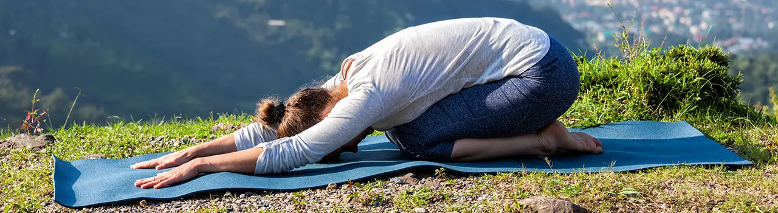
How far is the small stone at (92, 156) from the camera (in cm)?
388.1
